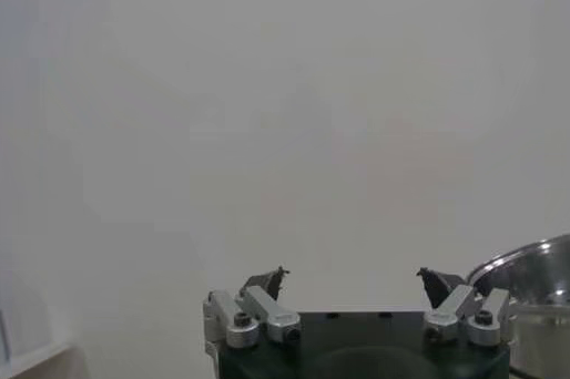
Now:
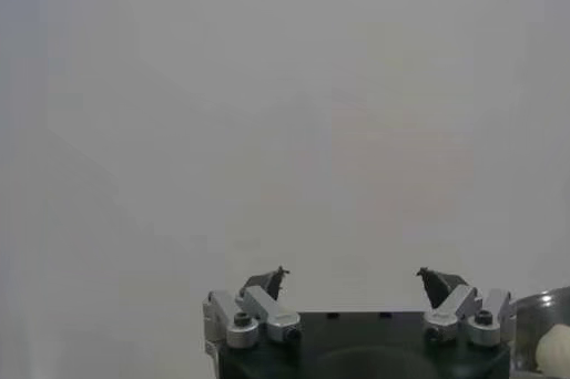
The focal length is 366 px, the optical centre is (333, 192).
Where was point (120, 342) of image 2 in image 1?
[134, 301]
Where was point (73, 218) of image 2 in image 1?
[80, 182]
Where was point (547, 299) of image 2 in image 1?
[545, 247]
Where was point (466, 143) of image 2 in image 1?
[467, 99]
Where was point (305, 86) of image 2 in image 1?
[305, 44]
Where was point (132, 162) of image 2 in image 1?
[135, 125]
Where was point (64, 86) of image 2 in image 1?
[61, 49]
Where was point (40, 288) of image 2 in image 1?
[53, 251]
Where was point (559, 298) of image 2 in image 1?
[557, 246]
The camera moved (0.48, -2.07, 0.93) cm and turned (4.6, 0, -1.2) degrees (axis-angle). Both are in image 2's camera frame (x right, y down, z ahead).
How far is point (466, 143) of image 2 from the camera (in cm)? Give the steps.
Same point in image 1: (467, 99)
Lens distortion: small
Corrected for the turn = (467, 99) rotated by (-4.6, 0, 1.2) degrees = (466, 132)
Parallax in y = 132 - 143 = -11 px
Pixels from centre = 132 - 192 = -60 px
Depth = (focal length * move down - pixels from centre * move ahead) / parallax = (366 * (-2.07) - (-60) * 0.93) / (-11) = (-757.62 - (-55.8)) / (-11) = -701.82 / (-11) = 63.8 cm
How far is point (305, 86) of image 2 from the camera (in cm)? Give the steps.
Same point in image 1: (305, 44)
Lens distortion: small
Corrected for the turn = (305, 44) rotated by (-4.6, 0, 1.2) degrees = (309, 77)
Parallax in y = 77 - 86 = -9 px, too small to triangulate
Estimated depth ~ 62.4 cm
